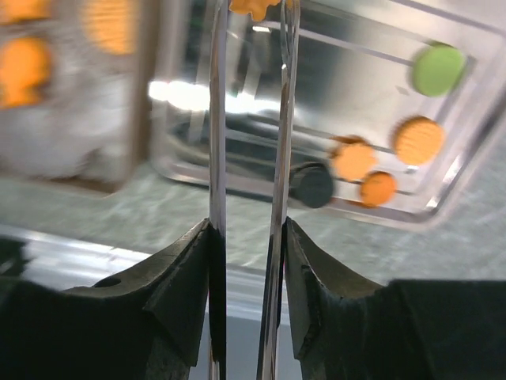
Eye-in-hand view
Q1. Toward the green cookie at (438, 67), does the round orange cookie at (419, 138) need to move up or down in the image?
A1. up

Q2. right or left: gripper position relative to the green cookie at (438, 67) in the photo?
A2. left

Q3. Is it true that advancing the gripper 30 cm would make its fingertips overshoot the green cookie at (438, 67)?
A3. Yes.

